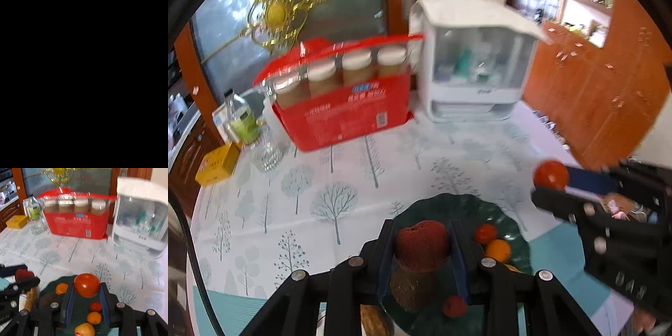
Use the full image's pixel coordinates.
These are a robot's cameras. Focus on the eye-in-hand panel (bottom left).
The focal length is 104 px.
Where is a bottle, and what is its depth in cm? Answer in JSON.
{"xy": [34, 209], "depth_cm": 53.6}
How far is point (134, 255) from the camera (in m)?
0.430
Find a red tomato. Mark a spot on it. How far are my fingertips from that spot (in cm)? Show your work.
Where the fingertips would meet: pixel (87, 286), depth ≈ 12.9 cm
Red tomato: pixel (87, 285), depth ≈ 11.1 cm
Forward = object depth - fingertip depth = 11.1 - 12.9 = -1.8 cm
Right of the fingertips ≈ -0.1 cm
Down from the fingertips ≈ -0.7 cm
Distance = √(forward² + right² + down²) = √((-1.8)² + (-0.1)² + (-0.7)²) = 1.9 cm
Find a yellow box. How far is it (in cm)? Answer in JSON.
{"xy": [17, 222], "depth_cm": 55.4}
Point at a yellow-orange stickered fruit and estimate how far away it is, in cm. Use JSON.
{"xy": [85, 331], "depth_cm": 20.6}
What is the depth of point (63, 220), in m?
0.419
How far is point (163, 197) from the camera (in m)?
0.220
